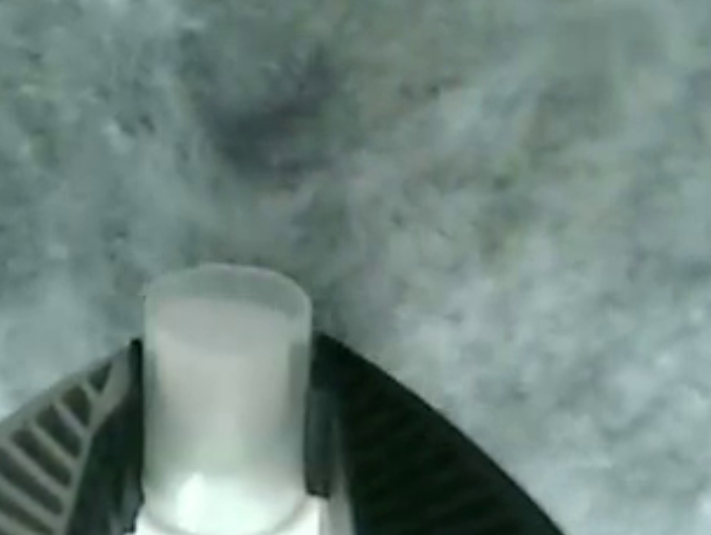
How far from the camera would you say pixel (644,435) is? 5.2 in
What is the distance between the camera and pixel (639,395)? 5.0 in
Taking depth into account, what's the distance between pixel (266,132) and pixel (644,435)? 2.3 in
what is distance of pixel (444,205) to the camera 4.6 in
the depth at pixel (26,465)? 4.0 in
What is the Euclidean distance between pixel (26,465) and pixel (444,205)? 2.0 in
Could you estimate how far pixel (181,134) is from the camera? 4.4 in
